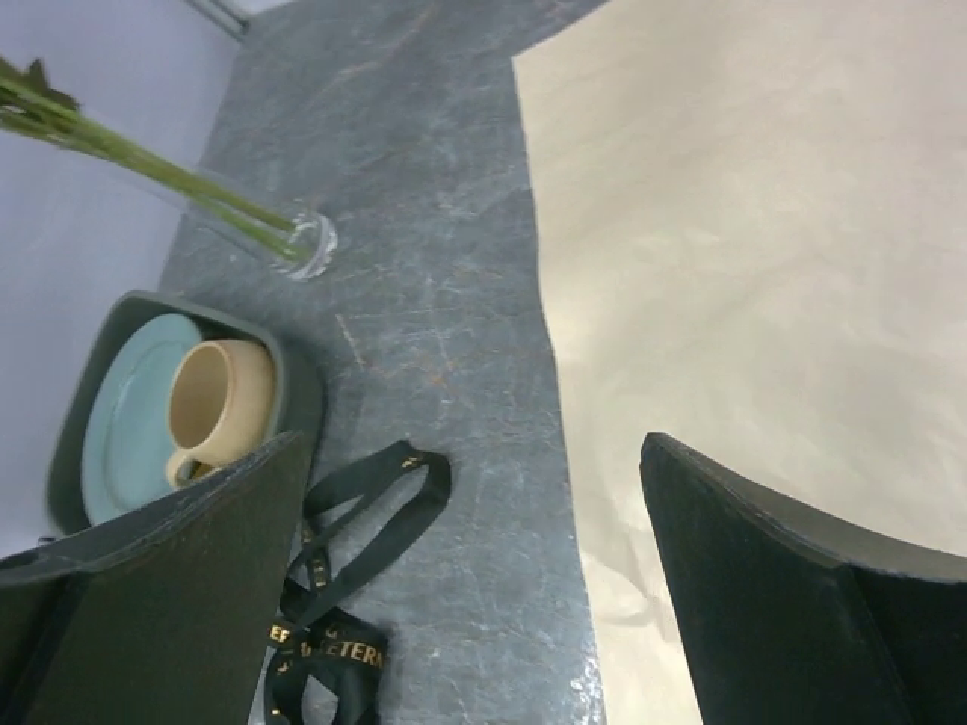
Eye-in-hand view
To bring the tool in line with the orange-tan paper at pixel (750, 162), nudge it right.
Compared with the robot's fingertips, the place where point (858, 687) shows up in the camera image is lower.
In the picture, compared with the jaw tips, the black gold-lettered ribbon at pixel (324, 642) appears lower.
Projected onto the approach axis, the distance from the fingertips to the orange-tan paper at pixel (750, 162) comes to 229 mm.
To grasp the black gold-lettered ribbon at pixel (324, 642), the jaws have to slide left.
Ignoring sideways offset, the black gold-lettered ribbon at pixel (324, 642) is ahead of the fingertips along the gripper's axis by 42 mm.
